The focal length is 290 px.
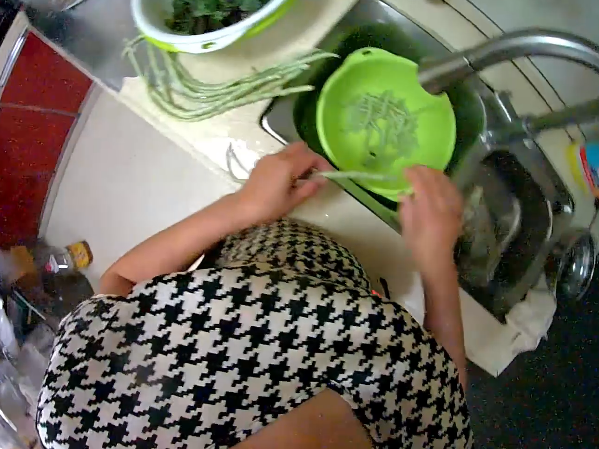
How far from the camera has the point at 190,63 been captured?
18.08 inches

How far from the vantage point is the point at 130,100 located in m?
0.483

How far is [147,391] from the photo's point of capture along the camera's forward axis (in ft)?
0.482

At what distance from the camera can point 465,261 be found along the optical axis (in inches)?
19.84

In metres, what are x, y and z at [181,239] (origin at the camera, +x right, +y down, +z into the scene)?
(-0.140, 0.019, 0.318)

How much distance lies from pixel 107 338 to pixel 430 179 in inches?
14.57

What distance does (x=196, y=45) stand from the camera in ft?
1.180

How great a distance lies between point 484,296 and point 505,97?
1.358 ft

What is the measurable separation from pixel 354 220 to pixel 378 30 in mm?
413

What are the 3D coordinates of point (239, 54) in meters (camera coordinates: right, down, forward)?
(-0.111, -0.318, 0.454)

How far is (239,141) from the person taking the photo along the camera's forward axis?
486 millimetres

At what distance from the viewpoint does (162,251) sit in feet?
1.036

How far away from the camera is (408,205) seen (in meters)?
0.337

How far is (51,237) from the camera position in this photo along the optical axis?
1342 millimetres

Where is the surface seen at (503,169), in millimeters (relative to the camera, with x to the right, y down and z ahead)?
(443, -112, 493)
